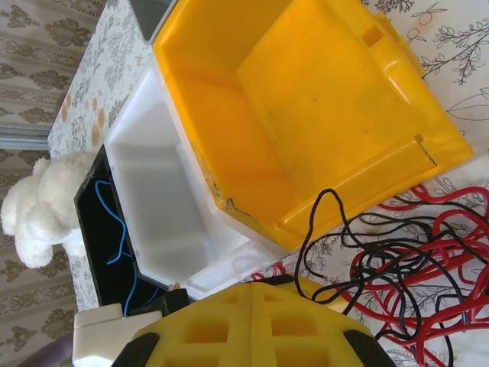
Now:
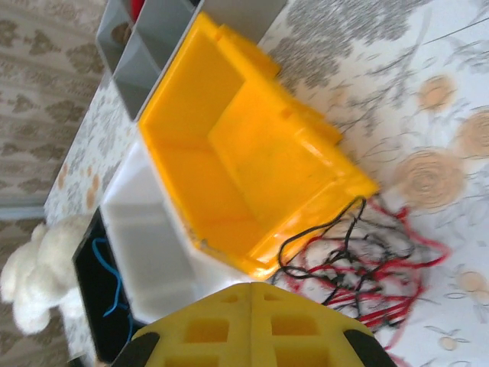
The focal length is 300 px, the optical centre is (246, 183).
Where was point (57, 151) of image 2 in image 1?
[60, 79]
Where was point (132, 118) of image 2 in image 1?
[146, 39]
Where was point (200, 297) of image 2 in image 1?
[212, 254]
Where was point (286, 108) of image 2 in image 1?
[374, 28]
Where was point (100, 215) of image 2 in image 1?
[105, 155]
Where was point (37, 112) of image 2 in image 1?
[35, 29]
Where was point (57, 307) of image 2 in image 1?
[60, 245]
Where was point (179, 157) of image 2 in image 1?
[202, 92]
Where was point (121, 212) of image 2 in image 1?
[128, 153]
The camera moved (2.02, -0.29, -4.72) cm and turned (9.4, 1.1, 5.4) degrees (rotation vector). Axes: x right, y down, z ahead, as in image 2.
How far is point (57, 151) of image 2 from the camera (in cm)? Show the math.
Match in image 1: (60, 79)
Lens distortion: small
With the camera's turn undone = (60, 79) rotated by (-9.4, -1.1, -5.4) degrees = (53, 148)
Disparity in x = 53 - 57 = -4 px, too small to triangulate
Estimated depth ~ 69.4 cm
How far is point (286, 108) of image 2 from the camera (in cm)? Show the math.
Match in image 1: (374, 28)
Lens distortion: small
With the camera's turn undone = (374, 28) rotated by (-9.4, -1.1, -5.4) degrees = (347, 77)
Disparity in x = 347 - 286 = 61 px
Pixels from centre = 347 - 246 = 101 px
Depth = (focal length * move right - pixels from centre * move ahead) / disparity = (300 * 2.02 - 101 * (-4.72)) / 61 = (606 - (-476.72)) / 61 = 1082.72 / 61 = 17.7 cm
